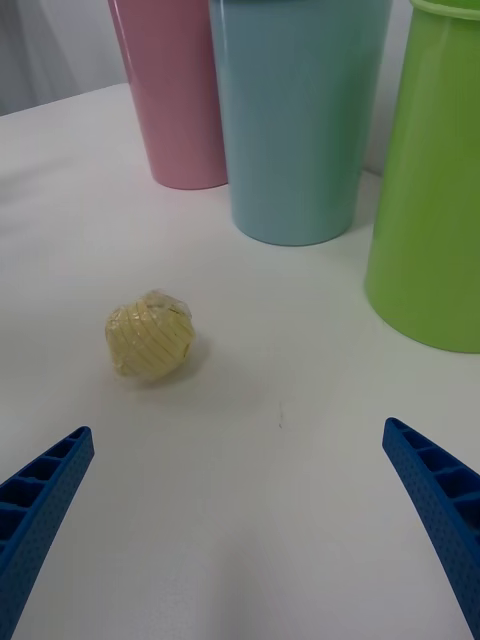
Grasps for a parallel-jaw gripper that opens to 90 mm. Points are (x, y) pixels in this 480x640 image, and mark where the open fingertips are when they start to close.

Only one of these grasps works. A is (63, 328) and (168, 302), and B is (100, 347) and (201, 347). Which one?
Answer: B

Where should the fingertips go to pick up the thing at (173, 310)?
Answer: [[97, 357], [206, 322]]

